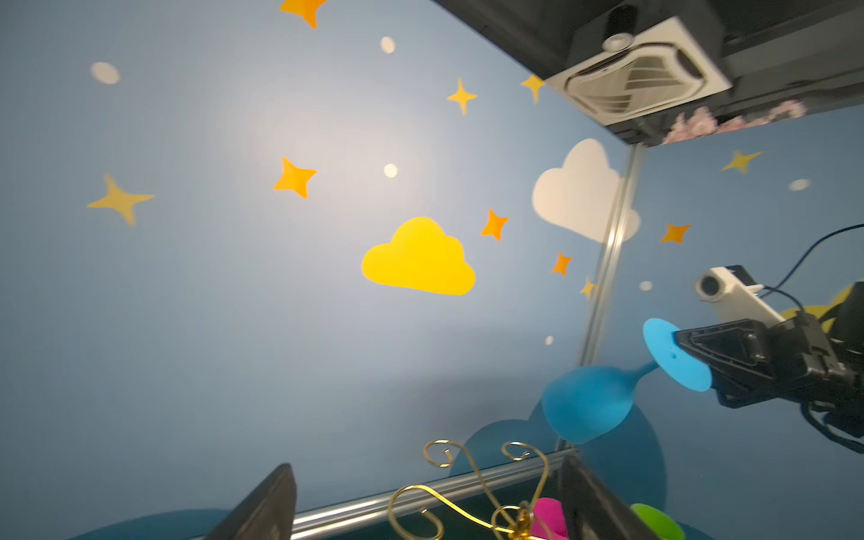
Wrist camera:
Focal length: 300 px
Ignoring sideways offset, the disc located at (691, 374) is ahead of the fingertips along the approach axis by 16.5 cm.
To center on the disc located at (691, 374), the arm must translate right.
